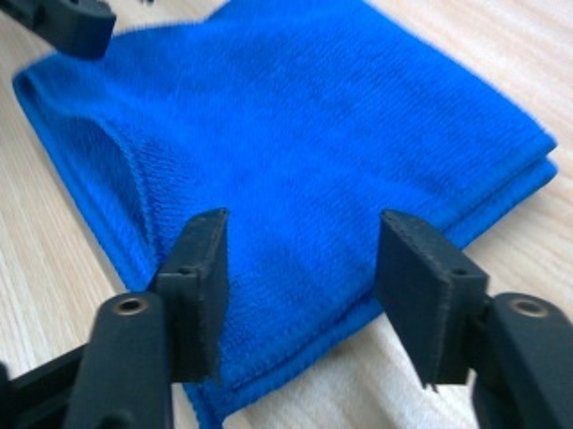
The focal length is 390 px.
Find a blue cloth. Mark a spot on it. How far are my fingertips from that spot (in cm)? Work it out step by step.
Where the fingertips would meet: pixel (300, 236), depth ≈ 11.2 cm
Blue cloth: pixel (280, 111), depth ≈ 14.6 cm
Forward = object depth − fingertip depth = 14.6 − 11.2 = 3.4 cm
Right of the fingertips ≈ -0.5 cm
Down from the fingertips ≈ -4.5 cm
Straight-line distance = √(forward² + right² + down²) = √(3.4² + (-0.5)² + (-4.5)²) = 5.7 cm
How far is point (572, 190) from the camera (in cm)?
14.7
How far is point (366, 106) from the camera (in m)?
0.137
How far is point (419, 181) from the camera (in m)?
0.118
